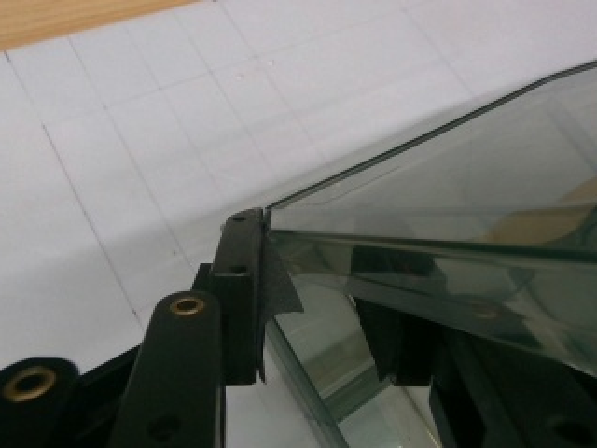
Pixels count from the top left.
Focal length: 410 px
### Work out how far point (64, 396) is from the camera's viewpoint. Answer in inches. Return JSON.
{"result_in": 2.1}

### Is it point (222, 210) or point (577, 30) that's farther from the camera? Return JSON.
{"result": "point (577, 30)"}

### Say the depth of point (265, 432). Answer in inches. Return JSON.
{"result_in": 6.6}

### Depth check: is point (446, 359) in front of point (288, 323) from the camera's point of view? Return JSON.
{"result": true}

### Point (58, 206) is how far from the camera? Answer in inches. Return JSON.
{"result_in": 7.0}

